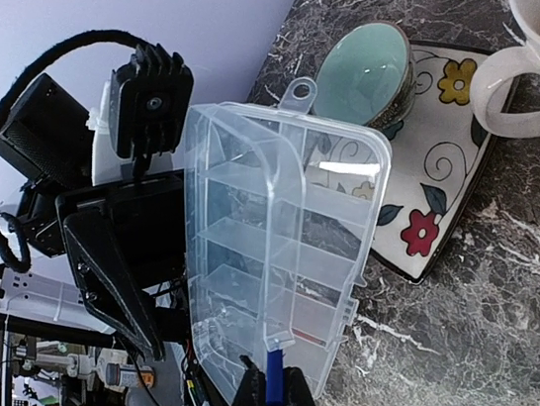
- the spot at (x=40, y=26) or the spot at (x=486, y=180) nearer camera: the spot at (x=486, y=180)
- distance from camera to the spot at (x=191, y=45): 23.5 in
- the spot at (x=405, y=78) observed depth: 9.5 in
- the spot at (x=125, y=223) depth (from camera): 7.0 in
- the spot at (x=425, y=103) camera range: 11.4 in
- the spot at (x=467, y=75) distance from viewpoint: 10.0 in
